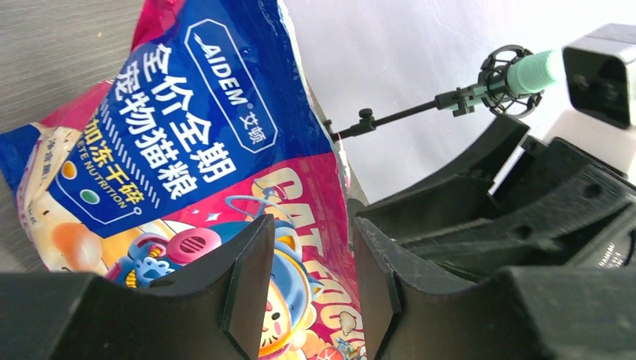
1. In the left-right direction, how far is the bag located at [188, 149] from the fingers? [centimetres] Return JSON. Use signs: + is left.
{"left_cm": 6.5}
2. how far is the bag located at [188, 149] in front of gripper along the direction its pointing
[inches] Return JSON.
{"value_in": 1.6}
